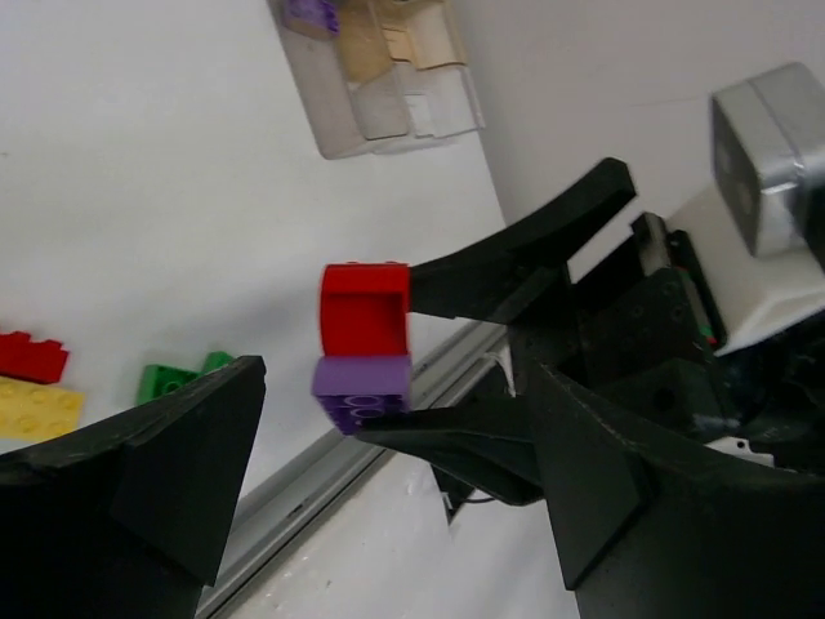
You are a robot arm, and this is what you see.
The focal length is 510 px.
Is the red brick at (364, 308) farther right than the robot hand?
A. No
B. Yes
A. No
Is the purple brick at (362, 390) misaligned with the gripper's forward direction by a distance of more than 45 millimetres?
A. No
B. Yes
A. No
